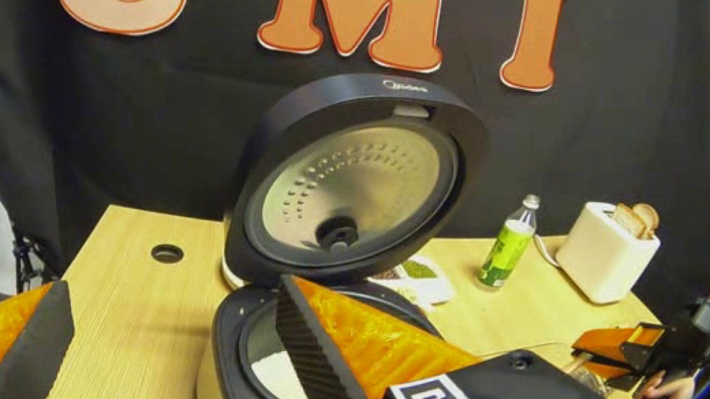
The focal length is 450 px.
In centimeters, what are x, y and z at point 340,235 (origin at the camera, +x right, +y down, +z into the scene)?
(-1.3, 4.0, 43.3)

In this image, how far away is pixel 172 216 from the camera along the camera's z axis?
0.853 m

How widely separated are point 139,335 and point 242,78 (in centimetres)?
54.0

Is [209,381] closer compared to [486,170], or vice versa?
[209,381]

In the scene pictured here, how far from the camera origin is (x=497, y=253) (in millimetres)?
822

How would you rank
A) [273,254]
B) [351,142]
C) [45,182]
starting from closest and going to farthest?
[351,142], [273,254], [45,182]

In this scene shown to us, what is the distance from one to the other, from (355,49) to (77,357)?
2.410 ft

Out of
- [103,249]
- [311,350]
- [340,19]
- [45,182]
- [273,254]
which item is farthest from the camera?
[45,182]

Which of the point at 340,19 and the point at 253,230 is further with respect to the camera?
the point at 340,19

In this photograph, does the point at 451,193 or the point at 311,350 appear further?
the point at 451,193

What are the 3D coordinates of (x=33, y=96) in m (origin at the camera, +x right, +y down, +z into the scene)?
(-0.681, -0.234, 0.720)

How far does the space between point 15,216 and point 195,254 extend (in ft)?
1.809

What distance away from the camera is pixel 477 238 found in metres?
1.055

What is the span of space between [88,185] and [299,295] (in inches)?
36.65

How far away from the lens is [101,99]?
28.51 inches

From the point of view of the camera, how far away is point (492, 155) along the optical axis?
0.952 meters

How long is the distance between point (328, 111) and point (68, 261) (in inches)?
41.52

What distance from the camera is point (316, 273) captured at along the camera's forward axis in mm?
444

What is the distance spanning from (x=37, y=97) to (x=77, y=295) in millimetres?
548

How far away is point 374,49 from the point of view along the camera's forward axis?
2.606 ft

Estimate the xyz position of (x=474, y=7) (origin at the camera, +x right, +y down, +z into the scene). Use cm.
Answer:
(27.8, -40.4, 80.0)

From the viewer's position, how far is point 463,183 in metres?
0.423

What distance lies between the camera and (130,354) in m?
0.478
